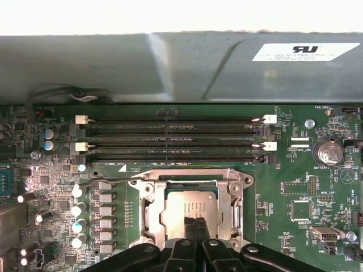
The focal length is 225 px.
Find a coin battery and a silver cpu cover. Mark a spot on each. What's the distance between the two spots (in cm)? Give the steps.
Coin battery: at (328, 152), depth ≈ 18.0 cm
Silver cpu cover: at (152, 210), depth ≈ 17.8 cm
Difference in the image plane ≈ 15.0 cm
Depth difference = 18.0 − 17.8 = 0.2 cm
Straight-line distance = √(difference in the image plane² + depth difference²) = √(15.0² + 0.2²) = 15.0 cm
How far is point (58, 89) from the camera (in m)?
0.143
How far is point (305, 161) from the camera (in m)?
0.186
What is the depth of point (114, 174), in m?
0.185
